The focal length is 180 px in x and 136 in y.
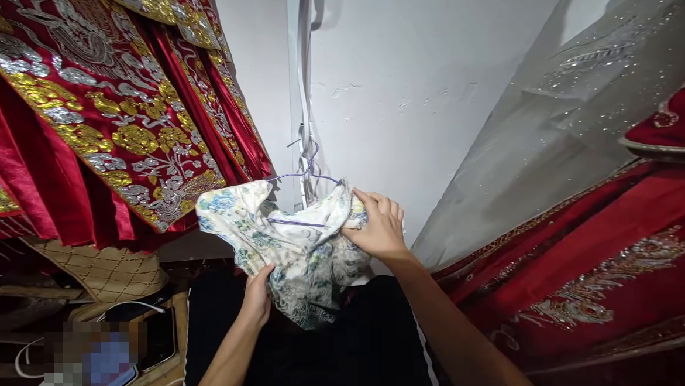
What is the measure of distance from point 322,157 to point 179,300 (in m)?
0.743

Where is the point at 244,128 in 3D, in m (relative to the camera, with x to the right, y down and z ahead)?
(-0.260, -0.232, 0.436)

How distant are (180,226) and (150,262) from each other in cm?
22.3

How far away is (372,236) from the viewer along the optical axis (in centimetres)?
32.1

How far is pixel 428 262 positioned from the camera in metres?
0.897

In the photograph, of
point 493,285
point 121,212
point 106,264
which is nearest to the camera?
point 121,212

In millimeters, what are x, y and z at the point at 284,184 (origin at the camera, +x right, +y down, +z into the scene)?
(-254, -47, 768)

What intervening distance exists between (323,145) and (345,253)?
327 mm

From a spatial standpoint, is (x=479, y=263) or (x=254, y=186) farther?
(x=479, y=263)

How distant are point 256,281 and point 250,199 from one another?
19.5cm

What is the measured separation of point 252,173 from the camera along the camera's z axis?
0.518m

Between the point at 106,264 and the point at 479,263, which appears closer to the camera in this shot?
the point at 106,264

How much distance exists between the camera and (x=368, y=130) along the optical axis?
0.457 m

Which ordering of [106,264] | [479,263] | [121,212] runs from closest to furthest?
[121,212]
[106,264]
[479,263]

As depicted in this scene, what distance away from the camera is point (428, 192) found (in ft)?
2.195

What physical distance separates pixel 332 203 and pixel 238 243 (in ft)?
0.688

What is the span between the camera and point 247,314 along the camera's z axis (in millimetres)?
283

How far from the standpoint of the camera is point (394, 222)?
0.343m

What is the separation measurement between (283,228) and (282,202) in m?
0.500

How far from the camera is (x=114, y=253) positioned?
27.5 cm

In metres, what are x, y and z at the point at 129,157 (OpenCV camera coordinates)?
(-0.263, -0.058, 0.169)

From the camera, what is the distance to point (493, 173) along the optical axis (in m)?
0.595

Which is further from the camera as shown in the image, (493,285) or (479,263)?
(479,263)
